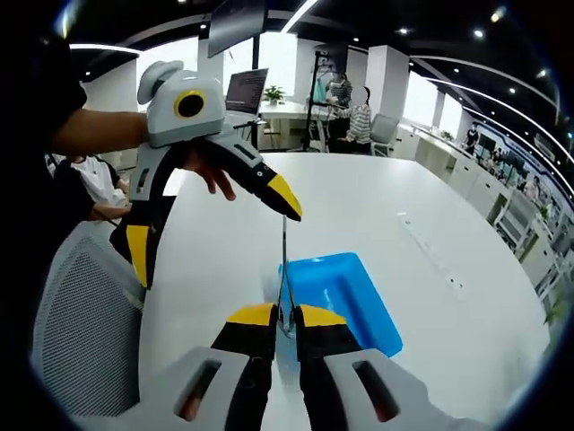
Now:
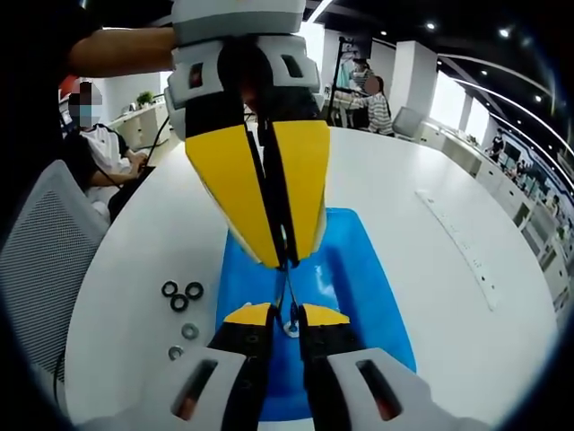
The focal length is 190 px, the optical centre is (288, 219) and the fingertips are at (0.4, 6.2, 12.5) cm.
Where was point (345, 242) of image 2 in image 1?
[350, 272]
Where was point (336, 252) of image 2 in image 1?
[345, 279]
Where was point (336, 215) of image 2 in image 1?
[342, 255]
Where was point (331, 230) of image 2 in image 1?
[340, 265]
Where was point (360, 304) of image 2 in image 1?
[370, 324]
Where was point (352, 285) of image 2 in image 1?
[362, 309]
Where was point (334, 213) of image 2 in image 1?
[342, 255]
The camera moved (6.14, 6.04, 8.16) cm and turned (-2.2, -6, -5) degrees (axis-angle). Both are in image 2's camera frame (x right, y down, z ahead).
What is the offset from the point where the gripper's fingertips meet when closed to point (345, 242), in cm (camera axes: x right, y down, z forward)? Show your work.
In image 1: (350, 272)
Lens distortion: too large to triangulate
Depth by eye ≈ 19.1 cm
Right of the camera ≈ 6.0 cm
Down from the camera ≈ 2.4 cm
Offset = (right, down, depth) - fingertips = (6.0, 2.4, 19.1) - (0.4, 6.2, 12.5) = (5.6, -3.8, 6.6) cm
Between the fingers? no
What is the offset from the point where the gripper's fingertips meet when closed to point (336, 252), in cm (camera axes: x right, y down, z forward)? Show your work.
In image 1: (345, 279)
Lens distortion: too large to triangulate
Depth by eye ≈ 20.1 cm
Right of the camera ≈ 5.3 cm
Down from the camera ≈ 3.6 cm
Offset = (right, down, depth) - fingertips = (5.3, 3.6, 20.1) - (0.4, 6.2, 12.5) = (4.9, -2.6, 7.6) cm
Between the fingers? no
